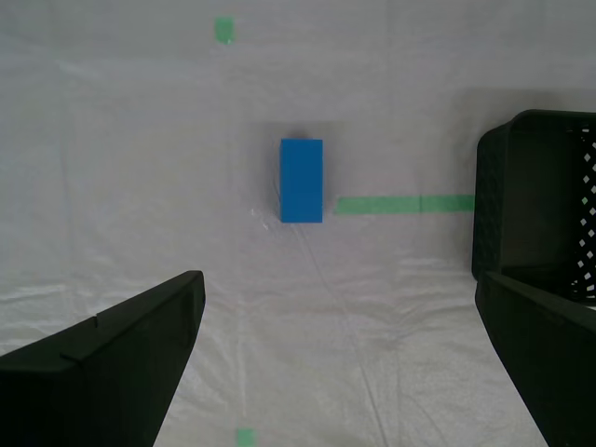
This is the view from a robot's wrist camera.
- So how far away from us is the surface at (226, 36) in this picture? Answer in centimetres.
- ~36.9 centimetres
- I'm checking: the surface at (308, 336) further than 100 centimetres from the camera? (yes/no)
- no
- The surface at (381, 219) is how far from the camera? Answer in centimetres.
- ~39.5 centimetres
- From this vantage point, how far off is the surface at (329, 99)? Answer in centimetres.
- ~37.9 centimetres
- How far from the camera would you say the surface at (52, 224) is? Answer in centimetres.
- ~36.6 centimetres
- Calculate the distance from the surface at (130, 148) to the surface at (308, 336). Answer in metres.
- ~0.268 metres
